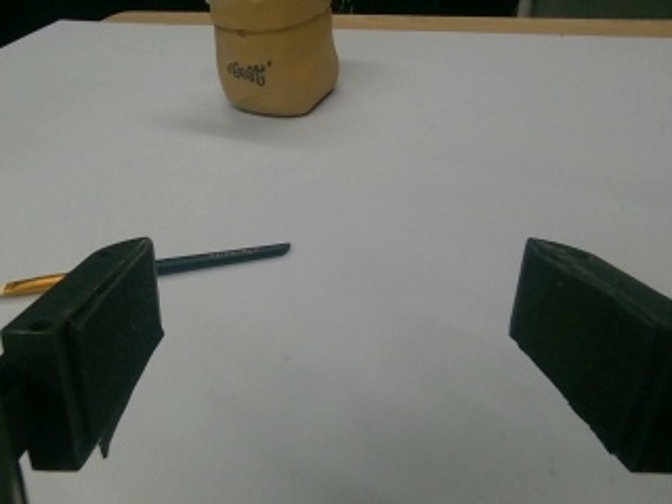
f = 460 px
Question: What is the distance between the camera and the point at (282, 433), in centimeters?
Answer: Looks like 15.4cm.

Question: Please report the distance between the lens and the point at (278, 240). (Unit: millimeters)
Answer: Roughly 225mm from the viewpoint.

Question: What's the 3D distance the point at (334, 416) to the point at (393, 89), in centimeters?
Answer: It's about 24.4cm.

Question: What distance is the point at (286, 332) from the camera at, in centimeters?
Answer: Looks like 18.5cm.

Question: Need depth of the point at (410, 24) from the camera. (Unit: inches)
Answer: Somewhere near 18.6in.

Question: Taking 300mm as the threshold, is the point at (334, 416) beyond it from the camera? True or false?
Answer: false

